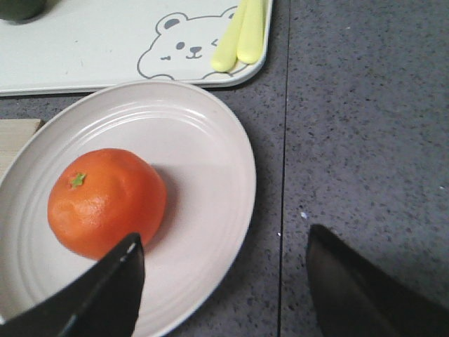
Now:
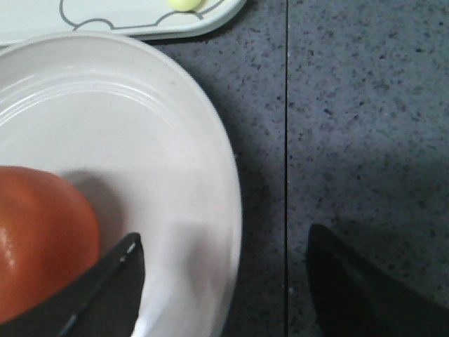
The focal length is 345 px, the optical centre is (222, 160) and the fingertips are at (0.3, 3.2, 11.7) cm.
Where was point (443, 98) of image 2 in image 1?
[381, 127]
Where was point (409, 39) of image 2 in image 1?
[361, 93]
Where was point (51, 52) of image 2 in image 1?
[135, 91]
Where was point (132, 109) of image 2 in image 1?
[185, 128]
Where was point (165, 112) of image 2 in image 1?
[208, 130]
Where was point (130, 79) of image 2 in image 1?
[185, 110]
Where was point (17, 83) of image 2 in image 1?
[110, 110]
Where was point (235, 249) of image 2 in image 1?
[249, 208]
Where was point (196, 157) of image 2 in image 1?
[227, 158]
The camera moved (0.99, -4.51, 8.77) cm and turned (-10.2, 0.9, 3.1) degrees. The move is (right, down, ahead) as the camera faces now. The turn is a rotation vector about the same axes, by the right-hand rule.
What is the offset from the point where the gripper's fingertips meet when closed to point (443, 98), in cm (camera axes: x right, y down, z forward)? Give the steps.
In image 1: (381, 127)
Lens distortion: small
Without the rotation = (381, 127) rotated by (10.2, -0.9, -3.1) degrees = (376, 55)
Shift in x = 376 - 443 = -67 px
Pixels from centre = 376 - 222 = 154 px
Depth = (focal length * move right - pixels from centre * move ahead) / shift = (345 * 0.99 - 154 * 8.77) / (-67) = (341.55 - 1350.58) / (-67) = -1009.03 / (-67) = 15.1 cm
Right of the camera = (x - centre x) * depth / focal length = (443 - 222) * 15.1 / 345 = 9.7 cm
Down from the camera = (y - centre y) * depth / focal length = (98 - 160) * 15.1 / 345 = -2.7 cm
Offset = (right, down, depth) - fingertips = (9.7, -2.7, 15.1) - (0.3, 3.2, 11.7) = (9.4, -5.9, 3.4) cm
Between the fingers? no
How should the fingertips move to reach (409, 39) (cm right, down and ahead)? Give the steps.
In image 1: (361, 93)
Lens distortion: small
Without the rotation = (361, 93) rotated by (10.2, -0.9, -3.1) degrees = (356, 19)
Shift in x = 356 - 409 = -53 px
Pixels from centre = 356 - 222 = 134 px
Depth = (focal length * move right - pixels from centre * move ahead) / shift = (345 * 0.99 - 134 * 8.77) / (-53) = (341.55 - 1175.18) / (-53) = -833.63 / (-53) = 15.7 cm
Right of the camera = (x - centre x) * depth / focal length = (409 - 222) * 15.7 / 345 = 8.5 cm
Down from the camera = (y - centre y) * depth / focal length = (39 - 160) * 15.7 / 345 = -5.5 cm
Offset = (right, down, depth) - fingertips = (8.5, -5.5, 15.7) - (0.3, 3.2, 11.7) = (8.2, -8.7, 4.0) cm
Between the fingers? no
